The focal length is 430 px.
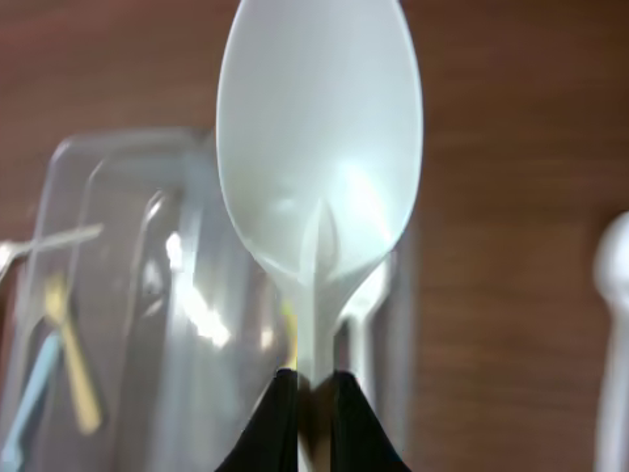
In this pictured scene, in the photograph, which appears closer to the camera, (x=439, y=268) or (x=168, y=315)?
(x=439, y=268)

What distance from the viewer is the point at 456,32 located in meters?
0.34

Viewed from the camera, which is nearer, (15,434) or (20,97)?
(15,434)

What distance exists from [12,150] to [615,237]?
587mm

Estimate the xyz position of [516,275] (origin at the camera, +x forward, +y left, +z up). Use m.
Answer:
(0.291, -0.139, -0.028)

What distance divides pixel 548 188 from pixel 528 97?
0.234 feet

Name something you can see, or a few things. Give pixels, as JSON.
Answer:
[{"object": "white spoon", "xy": [319, 144]}]

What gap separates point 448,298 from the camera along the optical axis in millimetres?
302

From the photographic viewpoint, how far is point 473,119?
323mm

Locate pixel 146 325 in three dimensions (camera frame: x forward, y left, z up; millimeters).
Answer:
(377, 149, -80)

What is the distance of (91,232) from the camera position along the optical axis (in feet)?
1.37

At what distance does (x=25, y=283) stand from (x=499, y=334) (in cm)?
44.5

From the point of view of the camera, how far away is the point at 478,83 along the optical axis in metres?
0.33

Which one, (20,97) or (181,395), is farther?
(20,97)

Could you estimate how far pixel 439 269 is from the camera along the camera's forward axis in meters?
0.31

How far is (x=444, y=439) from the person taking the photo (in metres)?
0.28

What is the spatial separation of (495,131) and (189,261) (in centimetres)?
27.2

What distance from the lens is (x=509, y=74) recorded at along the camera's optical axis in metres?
0.32
